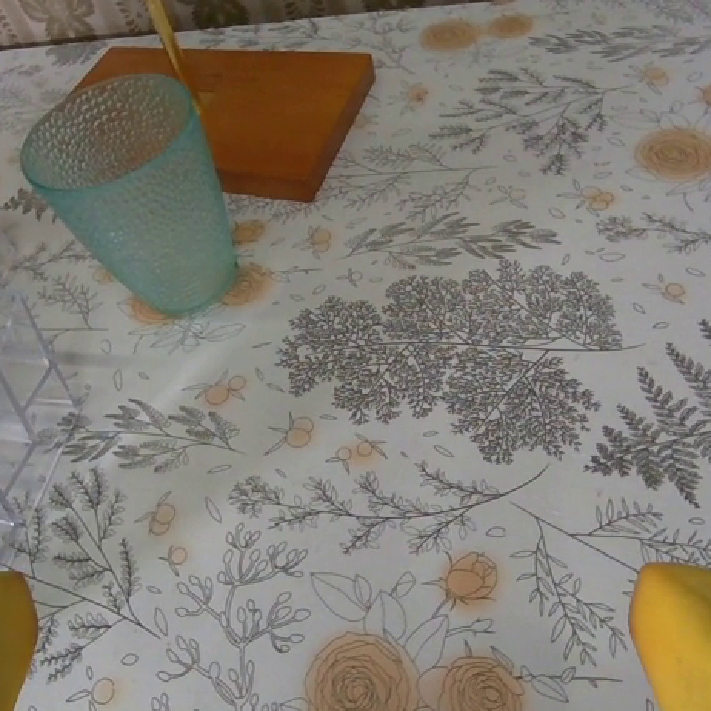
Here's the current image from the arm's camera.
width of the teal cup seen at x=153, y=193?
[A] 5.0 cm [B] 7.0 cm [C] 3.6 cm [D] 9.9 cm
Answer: B
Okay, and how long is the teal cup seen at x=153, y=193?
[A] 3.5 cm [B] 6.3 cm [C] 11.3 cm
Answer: C
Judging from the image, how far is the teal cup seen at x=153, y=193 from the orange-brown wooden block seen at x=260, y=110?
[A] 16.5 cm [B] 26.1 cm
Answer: A
